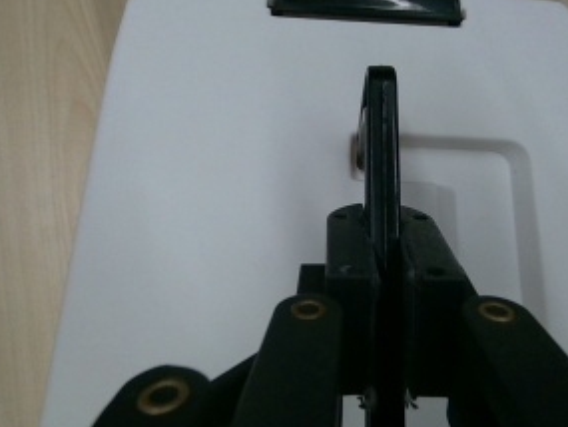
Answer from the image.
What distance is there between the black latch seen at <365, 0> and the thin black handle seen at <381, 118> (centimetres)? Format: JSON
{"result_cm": 6.7}

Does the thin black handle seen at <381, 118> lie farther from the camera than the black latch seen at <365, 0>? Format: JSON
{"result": false}

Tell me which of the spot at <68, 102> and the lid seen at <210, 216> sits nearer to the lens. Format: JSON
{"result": "lid seen at <210, 216>"}

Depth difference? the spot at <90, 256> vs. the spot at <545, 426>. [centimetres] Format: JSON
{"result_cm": 6.4}

